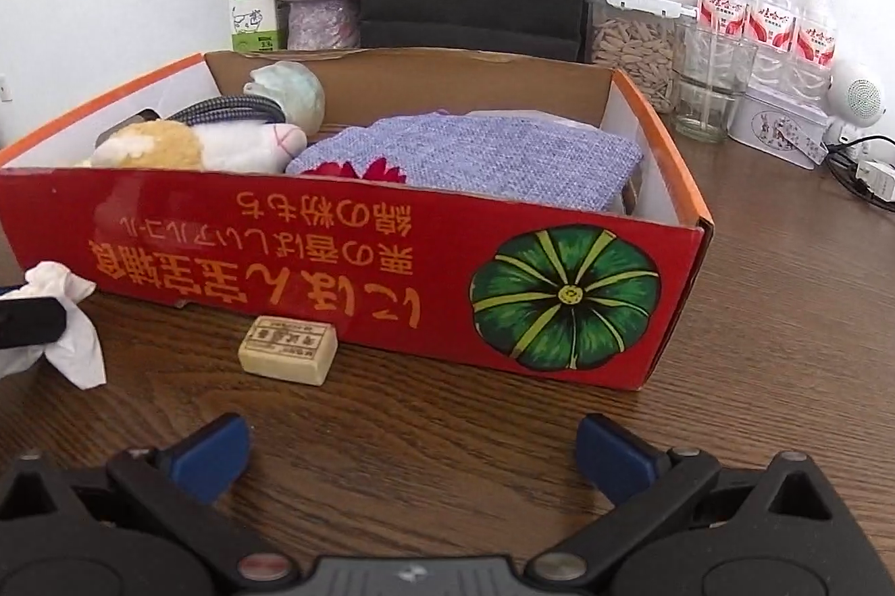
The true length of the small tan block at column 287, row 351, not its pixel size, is 3.5 cm.
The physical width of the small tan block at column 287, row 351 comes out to 2.3 cm.
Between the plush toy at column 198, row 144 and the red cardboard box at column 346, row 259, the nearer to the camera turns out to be the red cardboard box.
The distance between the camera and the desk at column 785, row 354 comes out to 18.6 cm.
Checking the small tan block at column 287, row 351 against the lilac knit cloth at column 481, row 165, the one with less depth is the small tan block.
